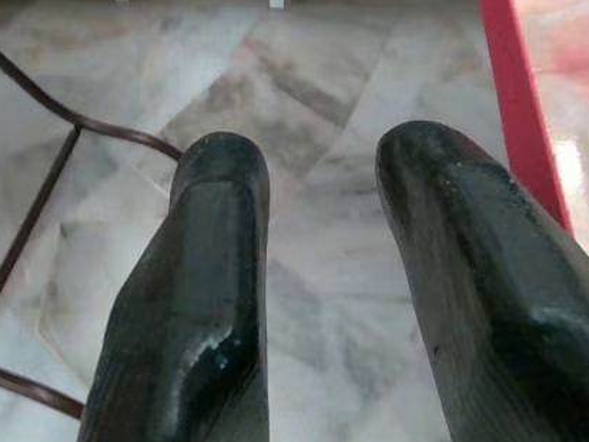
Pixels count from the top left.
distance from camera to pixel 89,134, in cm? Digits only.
108.7

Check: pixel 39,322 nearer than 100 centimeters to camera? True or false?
True.

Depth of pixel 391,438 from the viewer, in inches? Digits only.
29.3

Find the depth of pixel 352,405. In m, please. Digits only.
0.772

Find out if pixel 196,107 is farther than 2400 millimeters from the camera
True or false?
False.

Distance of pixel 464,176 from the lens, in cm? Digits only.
8.2

